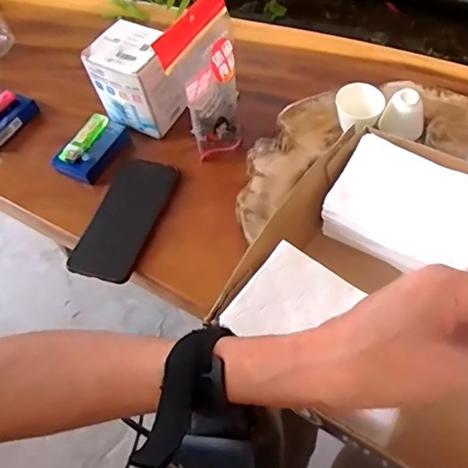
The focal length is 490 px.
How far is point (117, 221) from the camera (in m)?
0.573
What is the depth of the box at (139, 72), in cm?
64.8
